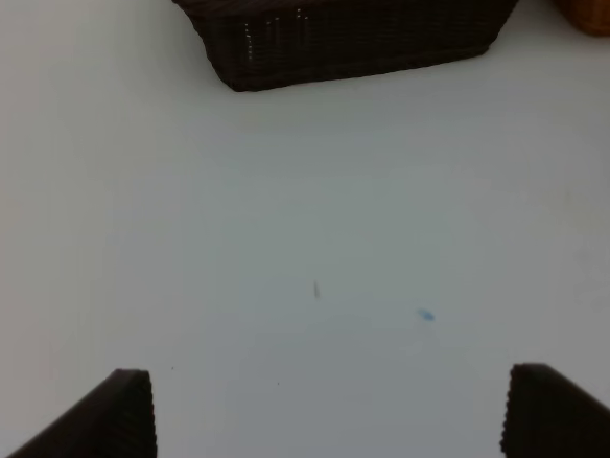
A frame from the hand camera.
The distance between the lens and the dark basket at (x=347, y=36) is 0.50 m.
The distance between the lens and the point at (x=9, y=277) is 0.43 m.
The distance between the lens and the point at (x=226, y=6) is 0.44 m.
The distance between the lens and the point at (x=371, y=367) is 0.39 m.
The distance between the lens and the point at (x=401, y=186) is 0.48 m.
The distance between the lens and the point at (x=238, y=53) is 0.49 m.
